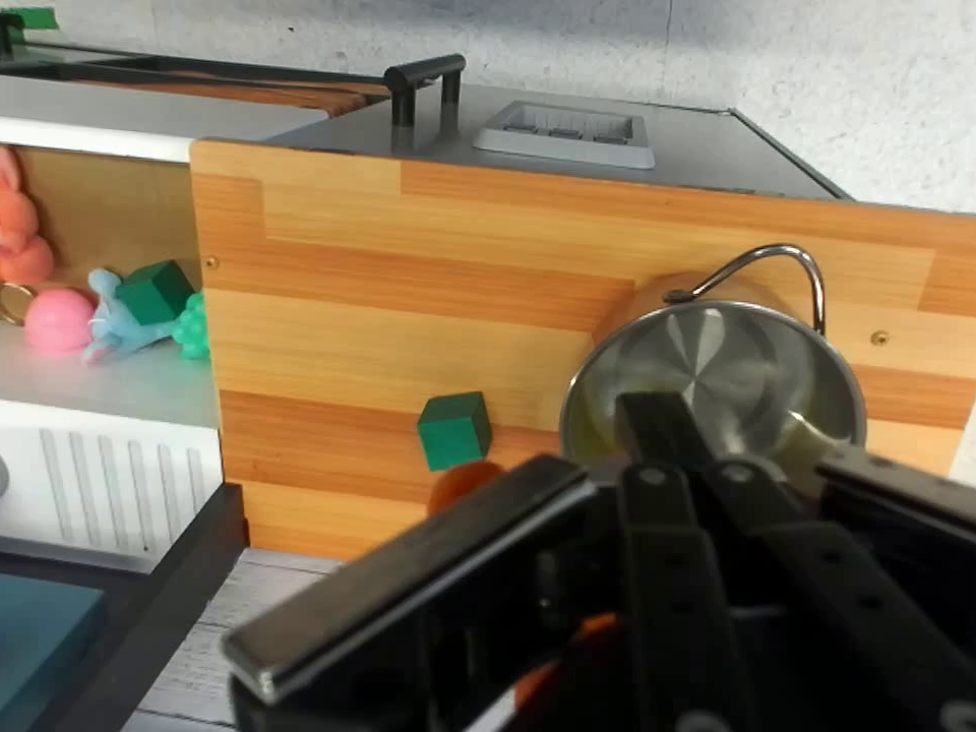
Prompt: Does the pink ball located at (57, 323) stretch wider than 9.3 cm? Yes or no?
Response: No

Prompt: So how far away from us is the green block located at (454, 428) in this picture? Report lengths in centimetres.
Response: 36.9 cm

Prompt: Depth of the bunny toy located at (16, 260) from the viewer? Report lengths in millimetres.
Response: 468 mm

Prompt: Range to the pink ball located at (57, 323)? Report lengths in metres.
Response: 0.474 m

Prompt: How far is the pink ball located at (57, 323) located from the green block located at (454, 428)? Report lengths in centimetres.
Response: 29.0 cm

